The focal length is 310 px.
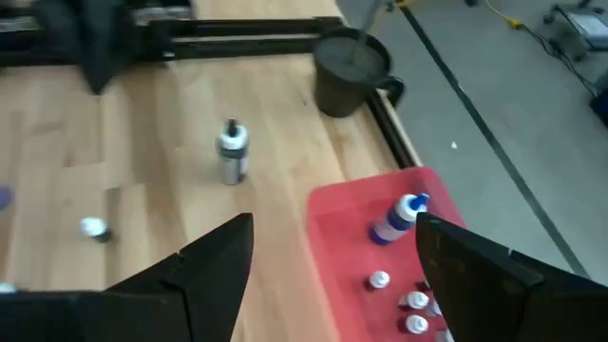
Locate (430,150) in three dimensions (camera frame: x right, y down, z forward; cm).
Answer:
(65.1, -11.6, 165.3)

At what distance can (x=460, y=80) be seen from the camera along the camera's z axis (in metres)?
2.01

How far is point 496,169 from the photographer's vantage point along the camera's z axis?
1.67 meters

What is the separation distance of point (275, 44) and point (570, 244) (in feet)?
5.80

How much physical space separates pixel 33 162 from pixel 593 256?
83.17 inches

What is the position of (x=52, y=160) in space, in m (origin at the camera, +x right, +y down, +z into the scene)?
(-0.321, -0.015, 0.381)

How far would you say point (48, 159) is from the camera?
1.246 feet

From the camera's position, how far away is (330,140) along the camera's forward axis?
19.07 inches

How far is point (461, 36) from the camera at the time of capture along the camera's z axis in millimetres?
2280

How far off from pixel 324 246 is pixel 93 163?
1.025 feet

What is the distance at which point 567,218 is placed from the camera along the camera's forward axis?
159.3cm

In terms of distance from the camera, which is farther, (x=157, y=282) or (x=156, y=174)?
(x=156, y=174)

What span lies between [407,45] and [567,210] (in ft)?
4.49

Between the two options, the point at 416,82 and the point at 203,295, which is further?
the point at 416,82

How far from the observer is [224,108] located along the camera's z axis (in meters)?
0.47

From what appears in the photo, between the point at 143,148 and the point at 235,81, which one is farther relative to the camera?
the point at 235,81

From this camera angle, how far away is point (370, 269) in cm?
39.3
